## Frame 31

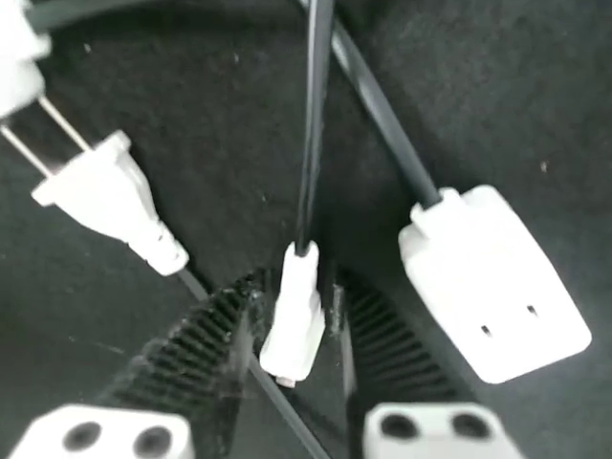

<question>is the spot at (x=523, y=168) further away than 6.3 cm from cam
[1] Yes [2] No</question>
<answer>[1] Yes</answer>
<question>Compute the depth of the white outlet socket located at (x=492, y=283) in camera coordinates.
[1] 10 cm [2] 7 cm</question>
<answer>[1] 10 cm</answer>
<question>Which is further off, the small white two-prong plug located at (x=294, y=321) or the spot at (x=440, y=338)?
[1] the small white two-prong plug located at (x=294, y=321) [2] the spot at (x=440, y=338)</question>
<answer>[2] the spot at (x=440, y=338)</answer>
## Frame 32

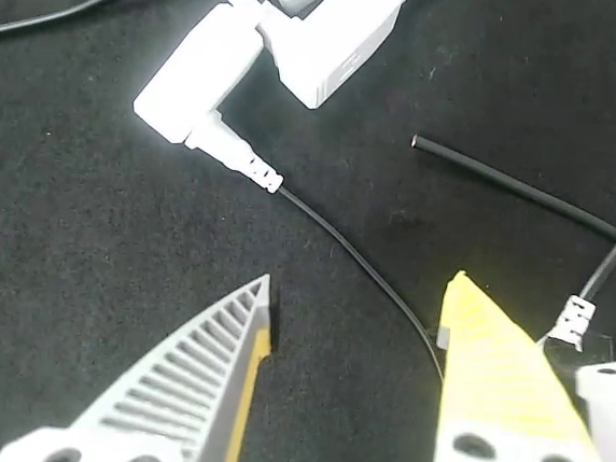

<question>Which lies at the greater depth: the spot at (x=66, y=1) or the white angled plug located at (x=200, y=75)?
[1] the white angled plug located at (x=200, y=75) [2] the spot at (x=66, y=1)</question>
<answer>[2] the spot at (x=66, y=1)</answer>
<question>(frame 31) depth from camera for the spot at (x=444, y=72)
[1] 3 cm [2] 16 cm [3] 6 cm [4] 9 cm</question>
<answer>[4] 9 cm</answer>
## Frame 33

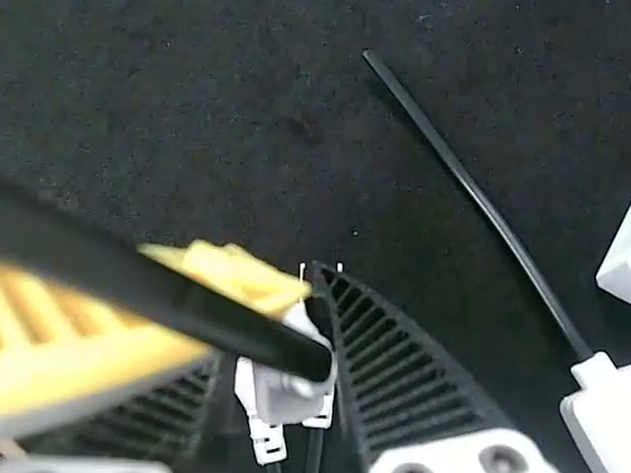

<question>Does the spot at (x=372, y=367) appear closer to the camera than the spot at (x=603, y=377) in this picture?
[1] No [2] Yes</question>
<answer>[2] Yes</answer>
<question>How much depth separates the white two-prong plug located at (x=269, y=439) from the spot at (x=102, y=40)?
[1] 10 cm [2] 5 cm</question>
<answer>[2] 5 cm</answer>
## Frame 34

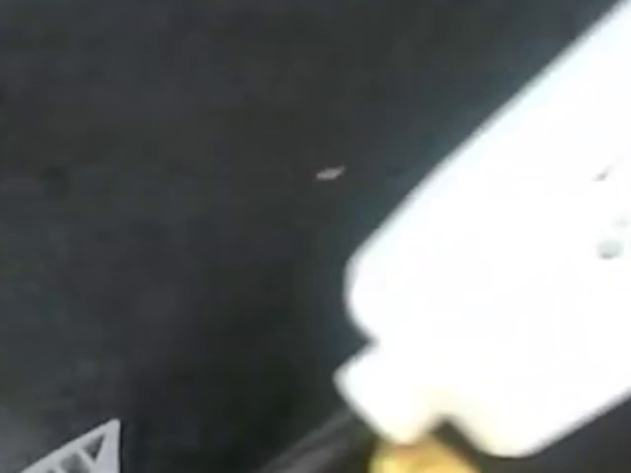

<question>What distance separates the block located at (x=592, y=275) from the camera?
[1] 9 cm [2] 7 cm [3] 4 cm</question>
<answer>[1] 9 cm</answer>
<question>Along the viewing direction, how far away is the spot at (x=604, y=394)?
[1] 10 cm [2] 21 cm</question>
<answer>[1] 10 cm</answer>
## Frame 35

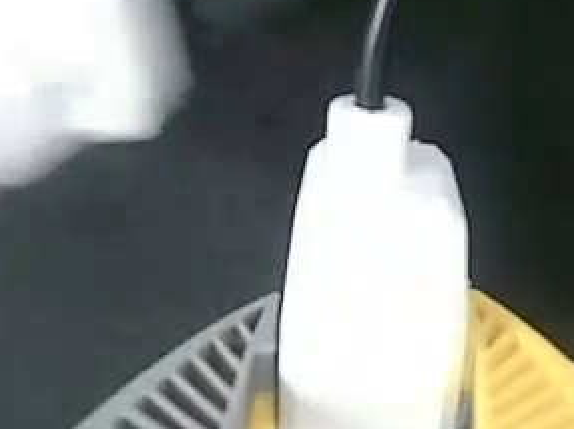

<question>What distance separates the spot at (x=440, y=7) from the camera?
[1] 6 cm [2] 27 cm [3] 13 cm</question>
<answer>[3] 13 cm</answer>
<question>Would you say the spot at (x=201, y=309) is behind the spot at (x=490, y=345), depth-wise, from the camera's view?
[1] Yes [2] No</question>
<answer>[1] Yes</answer>
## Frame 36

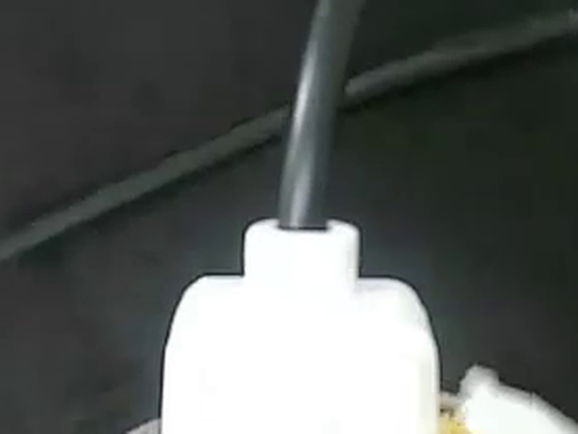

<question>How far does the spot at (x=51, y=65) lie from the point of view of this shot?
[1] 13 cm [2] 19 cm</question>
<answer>[2] 19 cm</answer>
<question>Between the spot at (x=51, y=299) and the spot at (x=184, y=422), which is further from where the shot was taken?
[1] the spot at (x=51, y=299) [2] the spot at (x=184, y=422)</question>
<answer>[1] the spot at (x=51, y=299)</answer>
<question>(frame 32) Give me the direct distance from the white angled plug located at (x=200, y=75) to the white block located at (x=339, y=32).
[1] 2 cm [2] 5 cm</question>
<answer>[2] 5 cm</answer>
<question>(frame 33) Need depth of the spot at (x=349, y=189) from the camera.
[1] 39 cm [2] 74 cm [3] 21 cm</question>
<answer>[3] 21 cm</answer>
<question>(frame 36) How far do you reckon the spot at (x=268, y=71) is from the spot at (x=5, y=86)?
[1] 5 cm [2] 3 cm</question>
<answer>[1] 5 cm</answer>
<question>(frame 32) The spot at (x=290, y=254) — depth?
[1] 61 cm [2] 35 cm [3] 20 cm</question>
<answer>[3] 20 cm</answer>
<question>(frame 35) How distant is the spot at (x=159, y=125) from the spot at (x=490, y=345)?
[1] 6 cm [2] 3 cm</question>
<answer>[1] 6 cm</answer>
